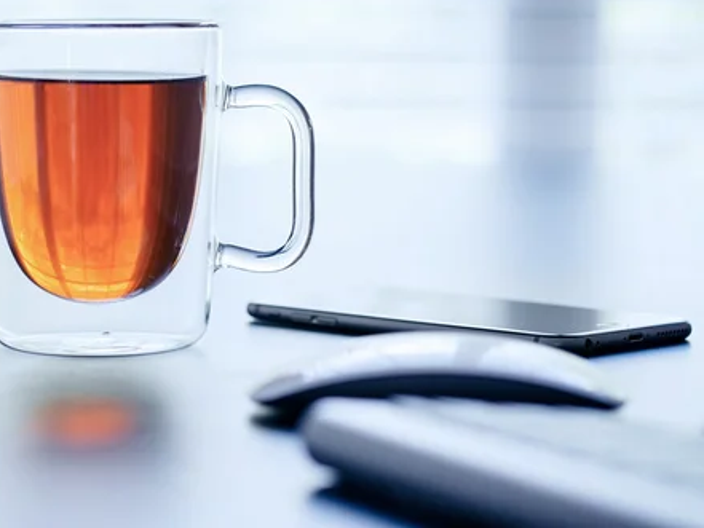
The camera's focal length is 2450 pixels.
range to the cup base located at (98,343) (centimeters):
77
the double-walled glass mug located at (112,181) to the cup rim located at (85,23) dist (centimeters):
5
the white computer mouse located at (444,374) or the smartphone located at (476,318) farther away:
smartphone
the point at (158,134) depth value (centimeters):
77
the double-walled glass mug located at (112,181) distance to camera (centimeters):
77
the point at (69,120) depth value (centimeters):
76
